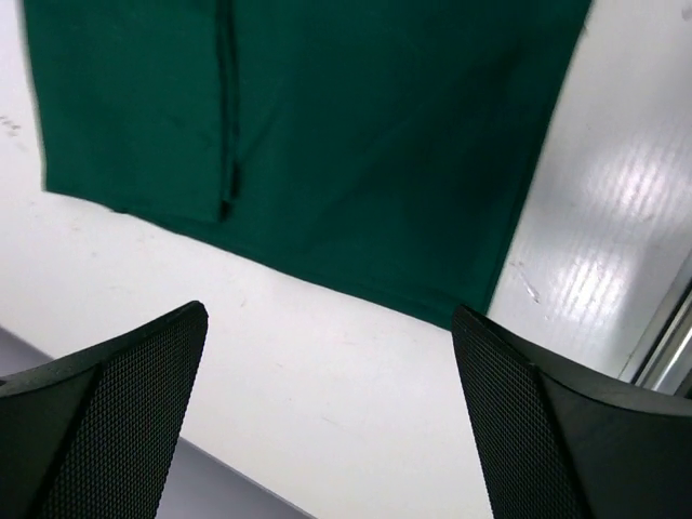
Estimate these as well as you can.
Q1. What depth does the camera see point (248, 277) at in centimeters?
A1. 31.6

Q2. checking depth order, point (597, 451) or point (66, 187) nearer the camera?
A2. point (597, 451)

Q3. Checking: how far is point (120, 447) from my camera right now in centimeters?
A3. 9.4

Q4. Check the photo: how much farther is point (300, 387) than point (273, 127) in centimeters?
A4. 6.0

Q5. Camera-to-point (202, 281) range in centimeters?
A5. 33.7

